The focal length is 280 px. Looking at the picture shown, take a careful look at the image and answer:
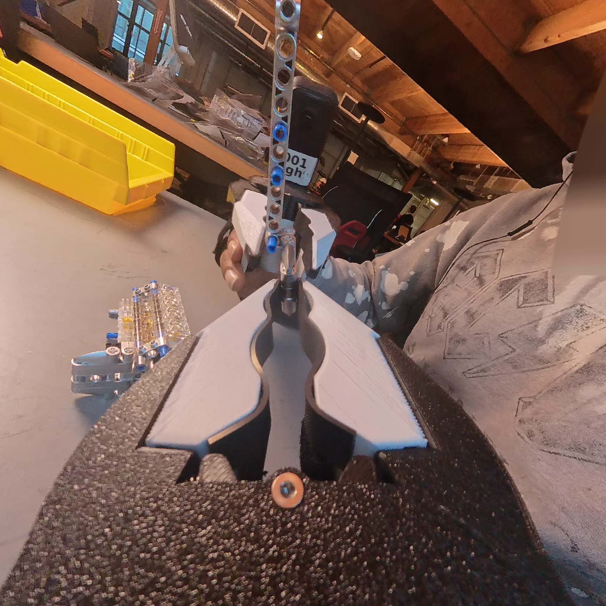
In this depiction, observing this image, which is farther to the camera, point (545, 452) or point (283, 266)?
point (545, 452)

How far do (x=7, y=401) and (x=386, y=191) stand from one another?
1517mm

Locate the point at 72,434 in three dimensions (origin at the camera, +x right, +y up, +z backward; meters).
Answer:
(-0.132, -0.075, -0.152)

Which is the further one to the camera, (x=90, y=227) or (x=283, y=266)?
(x=90, y=227)

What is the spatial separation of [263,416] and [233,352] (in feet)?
0.080

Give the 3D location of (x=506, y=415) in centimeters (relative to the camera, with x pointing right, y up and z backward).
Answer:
(16.2, -9.0, -22.9)

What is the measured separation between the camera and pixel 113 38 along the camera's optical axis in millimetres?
4435

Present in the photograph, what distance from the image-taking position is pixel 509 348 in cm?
25.8

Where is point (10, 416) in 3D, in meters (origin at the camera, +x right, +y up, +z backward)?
(-0.159, -0.062, -0.143)

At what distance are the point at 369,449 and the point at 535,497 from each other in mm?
211

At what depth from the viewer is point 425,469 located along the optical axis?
59 millimetres

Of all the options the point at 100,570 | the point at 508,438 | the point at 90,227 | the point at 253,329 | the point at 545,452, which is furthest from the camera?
the point at 90,227

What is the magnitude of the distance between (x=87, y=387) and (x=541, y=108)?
205.23 inches

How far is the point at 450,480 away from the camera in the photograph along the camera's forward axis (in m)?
0.058

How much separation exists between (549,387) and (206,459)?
0.264 metres

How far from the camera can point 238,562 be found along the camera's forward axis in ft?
0.136

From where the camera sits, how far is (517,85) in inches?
137.85

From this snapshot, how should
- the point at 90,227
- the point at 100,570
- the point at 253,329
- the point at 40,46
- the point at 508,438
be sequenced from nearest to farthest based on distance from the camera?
the point at 100,570, the point at 253,329, the point at 508,438, the point at 90,227, the point at 40,46

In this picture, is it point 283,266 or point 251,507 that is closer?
point 251,507

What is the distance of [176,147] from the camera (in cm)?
61.9

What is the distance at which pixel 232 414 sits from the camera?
6.9cm

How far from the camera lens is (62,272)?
25.2 centimetres

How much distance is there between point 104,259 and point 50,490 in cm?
24.6
